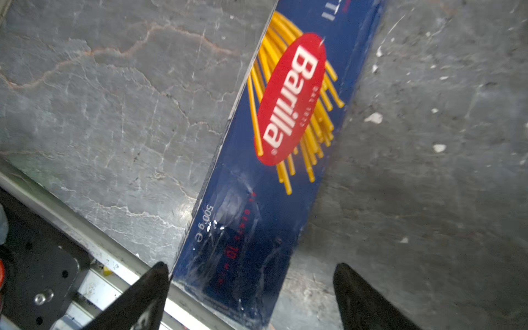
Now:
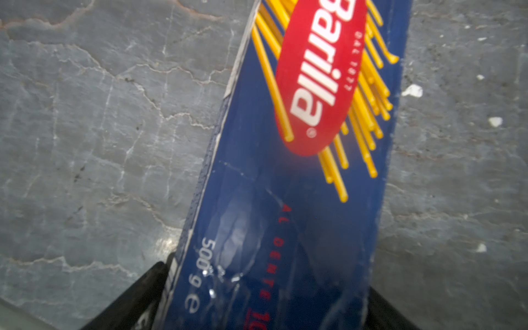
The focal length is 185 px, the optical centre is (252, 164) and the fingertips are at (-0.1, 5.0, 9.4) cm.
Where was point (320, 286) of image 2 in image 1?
[268, 239]
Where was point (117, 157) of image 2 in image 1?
[159, 148]
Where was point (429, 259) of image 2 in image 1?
[362, 242]
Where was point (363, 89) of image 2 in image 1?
[313, 125]
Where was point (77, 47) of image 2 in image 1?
[136, 70]
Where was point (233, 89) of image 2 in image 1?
[232, 117]
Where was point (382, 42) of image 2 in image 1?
[334, 92]
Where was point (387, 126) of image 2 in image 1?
[327, 150]
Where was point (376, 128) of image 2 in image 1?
[319, 151]
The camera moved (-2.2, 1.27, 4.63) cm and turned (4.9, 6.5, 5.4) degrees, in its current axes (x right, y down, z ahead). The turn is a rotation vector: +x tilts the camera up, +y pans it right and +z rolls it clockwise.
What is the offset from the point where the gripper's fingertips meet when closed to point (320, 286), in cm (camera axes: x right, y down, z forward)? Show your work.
Same point in image 1: (268, 239)
Lens distortion: small
Corrected for the turn = (268, 239) rotated by (-4.9, -6.5, -5.4) degrees = (255, 257)
Disparity in x = 255 − 320 = -65 px
Pixels from centre = 255 − 252 = 3 px
Depth = (focal length × move right − pixels from centre × move ahead) ÷ disparity = (185 × (-2.2) − 3 × 4.63) ÷ (-65) = (-407 − 13.89) ÷ (-65) = -420.89 ÷ (-65) = 6.5 cm
Right of the camera ≈ 2.4 cm
Down from the camera ≈ 4.0 cm
Offset = (right, down, depth) − fingertips = (2.4, 4.0, 6.5) − (-0.1, 5.0, 9.4) = (2.5, -1.0, -2.9) cm
Would closing now pinch that exact spot? no
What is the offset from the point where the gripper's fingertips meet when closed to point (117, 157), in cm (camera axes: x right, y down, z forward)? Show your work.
Same point in image 1: (159, 148)
Lens distortion: small
Corrected for the turn = (159, 148) rotated by (-4.9, -6.5, -5.4) degrees = (131, 174)
Disparity in y = 174 − 157 = 17 px
Pixels from centre = 174 − 164 = 10 px
Depth = (focal length × move down − pixels from centre × move ahead) ÷ disparity = (185 × 1.27 − 10 × 4.63) ÷ 17 = (234.95 − 46.3) ÷ 17 = 188.65 ÷ 17 = 11.1 cm
Right of the camera = (x − centre x) × depth ÷ focal length = (117 − 252) × 11.1 ÷ 185 = -8.1 cm
Down from the camera = (y − centre y) × depth ÷ focal length = (157 − 164) × 11.1 ÷ 185 = -0.4 cm
Offset = (right, down, depth) − fingertips = (-8.1, -0.4, 11.1) − (-0.1, 5.0, 9.4) = (-8.0, -5.4, 1.7) cm
Would closing now pinch that exact spot? no
